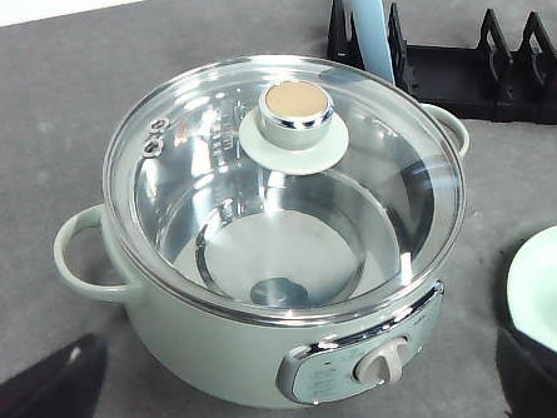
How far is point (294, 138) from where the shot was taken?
33.8 cm

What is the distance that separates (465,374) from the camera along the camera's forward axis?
1.459ft

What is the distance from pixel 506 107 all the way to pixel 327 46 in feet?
0.78

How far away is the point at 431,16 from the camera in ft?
2.62

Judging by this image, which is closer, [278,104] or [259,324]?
[259,324]

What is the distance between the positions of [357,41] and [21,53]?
0.40 m

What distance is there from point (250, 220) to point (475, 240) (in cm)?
21.8

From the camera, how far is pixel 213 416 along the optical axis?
0.42 metres

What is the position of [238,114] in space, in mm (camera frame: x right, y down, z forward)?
(-32, -77, 464)

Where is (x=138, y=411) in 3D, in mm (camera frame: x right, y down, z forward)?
(-101, 146, 420)

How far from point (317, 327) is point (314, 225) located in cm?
17.8

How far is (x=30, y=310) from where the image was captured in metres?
0.47

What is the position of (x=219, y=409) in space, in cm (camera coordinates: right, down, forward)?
(-4.3, 14.7, 42.0)

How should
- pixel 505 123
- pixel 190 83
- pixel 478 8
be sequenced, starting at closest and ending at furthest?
pixel 190 83 → pixel 505 123 → pixel 478 8

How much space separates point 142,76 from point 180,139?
0.27 metres

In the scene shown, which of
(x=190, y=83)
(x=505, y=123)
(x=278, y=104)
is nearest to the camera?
(x=278, y=104)

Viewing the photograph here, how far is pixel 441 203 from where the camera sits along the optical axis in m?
0.39

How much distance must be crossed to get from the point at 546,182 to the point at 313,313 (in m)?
0.39

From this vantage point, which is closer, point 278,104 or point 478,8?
point 278,104

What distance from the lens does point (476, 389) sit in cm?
43.7

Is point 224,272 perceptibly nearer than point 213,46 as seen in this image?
Yes

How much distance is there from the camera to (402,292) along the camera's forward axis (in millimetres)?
342

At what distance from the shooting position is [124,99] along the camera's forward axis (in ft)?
2.13
